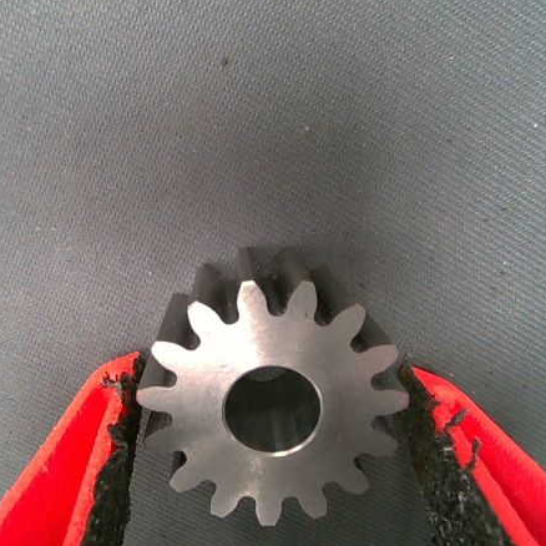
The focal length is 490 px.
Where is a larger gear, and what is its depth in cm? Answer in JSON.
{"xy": [272, 402], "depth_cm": 8.7}
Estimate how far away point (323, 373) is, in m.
0.074
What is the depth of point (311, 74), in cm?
9.1
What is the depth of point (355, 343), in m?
0.076
